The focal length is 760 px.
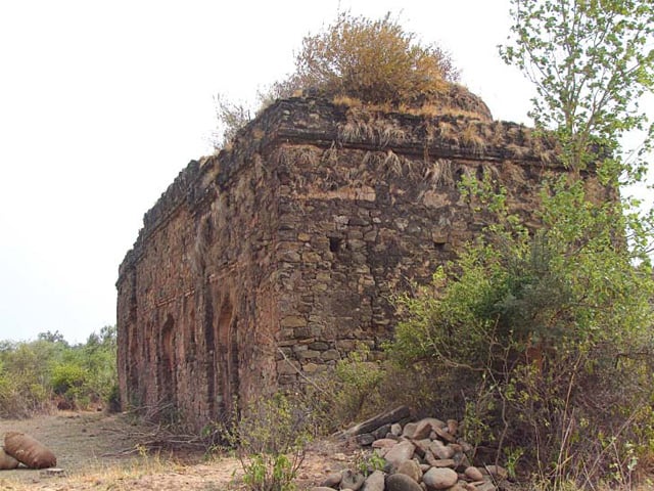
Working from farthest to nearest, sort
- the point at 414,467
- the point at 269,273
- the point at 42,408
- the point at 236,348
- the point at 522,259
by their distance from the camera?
the point at 42,408 → the point at 236,348 → the point at 269,273 → the point at 522,259 → the point at 414,467

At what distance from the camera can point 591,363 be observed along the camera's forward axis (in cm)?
694

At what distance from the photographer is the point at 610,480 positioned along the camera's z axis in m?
6.56

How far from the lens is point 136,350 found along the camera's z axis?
23484mm

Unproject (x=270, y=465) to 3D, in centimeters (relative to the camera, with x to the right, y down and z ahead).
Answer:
(-48, 187, 645)

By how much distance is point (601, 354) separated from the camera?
7.04 meters

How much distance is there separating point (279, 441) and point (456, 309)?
2115 mm

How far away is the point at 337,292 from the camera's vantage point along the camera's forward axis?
10422 mm

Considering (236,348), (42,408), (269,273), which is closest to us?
(269,273)

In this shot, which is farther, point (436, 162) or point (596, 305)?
point (436, 162)

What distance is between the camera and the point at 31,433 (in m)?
18.9

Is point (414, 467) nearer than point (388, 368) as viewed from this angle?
Yes

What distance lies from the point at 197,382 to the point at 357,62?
662 cm

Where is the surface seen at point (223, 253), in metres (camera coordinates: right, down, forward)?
(-1.75, 0.13, 12.84)

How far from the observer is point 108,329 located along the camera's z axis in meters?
50.4

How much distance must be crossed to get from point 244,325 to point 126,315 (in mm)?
13989

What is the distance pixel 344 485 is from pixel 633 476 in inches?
107

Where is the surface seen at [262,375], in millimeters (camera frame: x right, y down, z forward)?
(-916, 1839, 10719)

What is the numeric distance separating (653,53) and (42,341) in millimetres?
43565

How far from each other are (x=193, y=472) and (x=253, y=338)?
3.81 m

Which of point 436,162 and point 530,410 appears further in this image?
point 436,162

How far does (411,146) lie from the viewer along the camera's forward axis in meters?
11.1

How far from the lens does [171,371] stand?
59.2 ft
